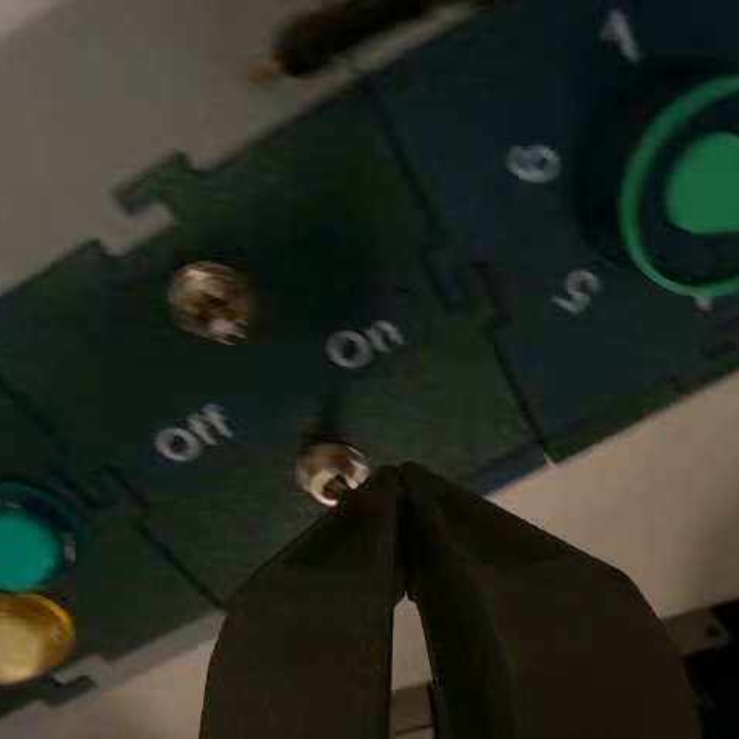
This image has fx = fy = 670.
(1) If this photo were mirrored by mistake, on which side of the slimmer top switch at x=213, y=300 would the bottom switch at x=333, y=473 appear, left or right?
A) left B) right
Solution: A) left
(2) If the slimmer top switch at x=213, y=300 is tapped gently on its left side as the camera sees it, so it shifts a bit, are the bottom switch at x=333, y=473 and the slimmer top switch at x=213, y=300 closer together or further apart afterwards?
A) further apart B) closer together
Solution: B) closer together
